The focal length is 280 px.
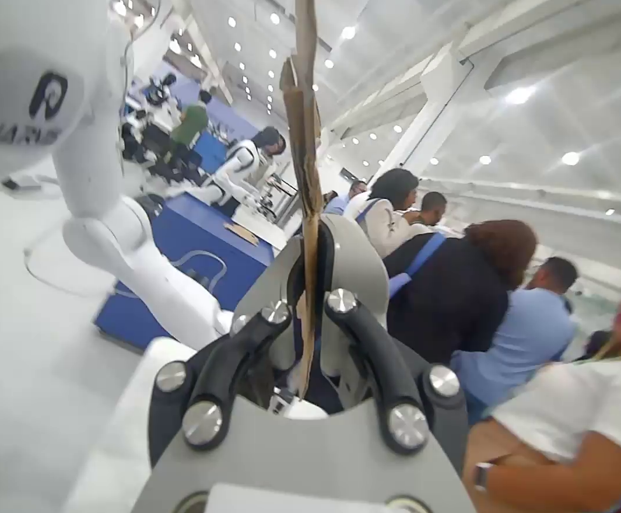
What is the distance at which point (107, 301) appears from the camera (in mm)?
1404

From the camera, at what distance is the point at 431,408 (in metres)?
0.067

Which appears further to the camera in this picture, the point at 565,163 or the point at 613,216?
the point at 565,163

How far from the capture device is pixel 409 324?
1.129 meters

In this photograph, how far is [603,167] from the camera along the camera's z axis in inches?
130.64

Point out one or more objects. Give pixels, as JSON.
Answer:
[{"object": "sheet", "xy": [304, 114]}]

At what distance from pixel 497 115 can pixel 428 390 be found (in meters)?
5.478

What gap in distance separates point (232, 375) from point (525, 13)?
4.680 metres

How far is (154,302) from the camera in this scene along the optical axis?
20.60 inches

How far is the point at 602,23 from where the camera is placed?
2.650 meters

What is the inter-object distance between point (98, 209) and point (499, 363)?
186.2 cm

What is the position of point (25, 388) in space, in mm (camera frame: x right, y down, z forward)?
(-1153, 547, 1061)

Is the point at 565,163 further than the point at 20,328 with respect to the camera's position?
Yes

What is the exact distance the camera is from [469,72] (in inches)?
154.79

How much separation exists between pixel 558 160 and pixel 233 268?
4787mm

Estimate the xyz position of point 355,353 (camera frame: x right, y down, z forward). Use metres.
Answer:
(0.014, 0.027, 0.081)

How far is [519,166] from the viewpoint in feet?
14.176

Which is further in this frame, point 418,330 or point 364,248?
point 418,330
